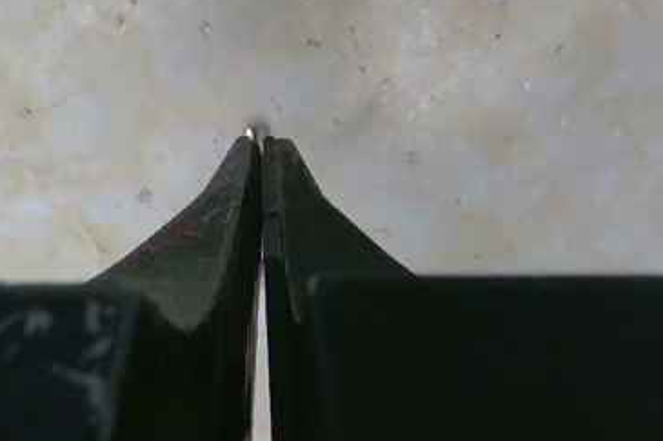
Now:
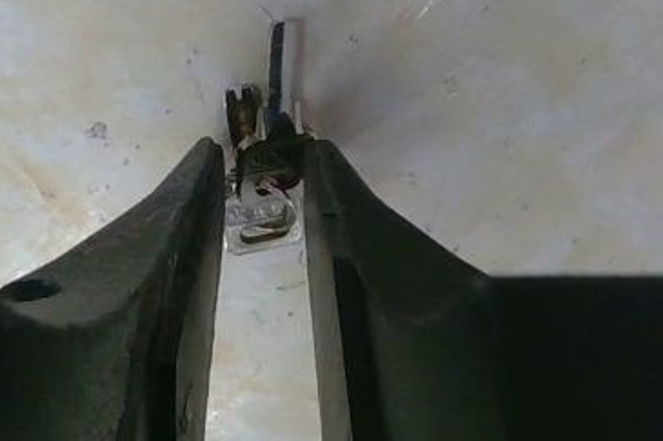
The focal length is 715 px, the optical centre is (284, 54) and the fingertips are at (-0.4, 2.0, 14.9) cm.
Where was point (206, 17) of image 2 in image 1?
[229, 106]
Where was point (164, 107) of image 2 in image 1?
[195, 177]
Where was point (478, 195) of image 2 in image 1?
[440, 246]
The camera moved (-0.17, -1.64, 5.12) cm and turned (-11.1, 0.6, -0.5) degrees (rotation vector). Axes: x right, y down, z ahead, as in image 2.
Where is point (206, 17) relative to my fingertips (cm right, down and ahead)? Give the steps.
Match in image 1: (229, 106)
Lens distortion: small
With the camera's turn undone = (229, 106) rotated by (11.1, -0.6, 0.5) degrees = (221, -34)
Disparity in y = -34 - 17 = -51 px
Pixels from centre = -34 - 54 = -88 px
Depth = (focal length × move down - pixels from centre × move ahead) / disparity = (715 × (-1.64) - (-88) × 5.12) / (-51) = (-1172.6 - (-450.56)) / (-51) = -722.04 / (-51) = 14.2 cm
Right of the camera = (x - centre x) × depth / focal length = (206 - 284) × 14.2 / 715 = -1.5 cm
Down from the camera = (y - centre y) × depth / focal length = (17 - 54) × 14.2 / 715 = -0.7 cm
Offset = (right, down, depth) - fingertips = (-1.5, -0.7, 14.2) - (-0.4, 2.0, 14.9) = (-1.1, -2.7, -0.7) cm
Between the fingers? no
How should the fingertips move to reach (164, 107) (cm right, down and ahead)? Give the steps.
Match in image 1: (195, 177)
Lens distortion: small
With the camera's turn undone = (195, 177) rotated by (11.1, -0.6, 0.5) degrees = (188, 37)
Disparity in y = 37 - 107 = -70 px
Pixels from centre = 37 - 54 = -17 px
Depth = (focal length × move down - pixels from centre × move ahead) / disparity = (715 × (-1.64) - (-17) × 5.12) / (-70) = (-1172.6 - (-87.04)) / (-70) = -1085.56 / (-70) = 15.5 cm
Right of the camera = (x - centre x) × depth / focal length = (164 - 284) × 15.5 / 715 = -2.6 cm
Down from the camera = (y - centre y) × depth / focal length = (107 - 54) × 15.5 / 715 = 1.1 cm
Offset = (right, down, depth) - fingertips = (-2.6, 1.1, 15.5) - (-0.4, 2.0, 14.9) = (-2.2, -0.9, 0.6) cm
Between the fingers? maybe
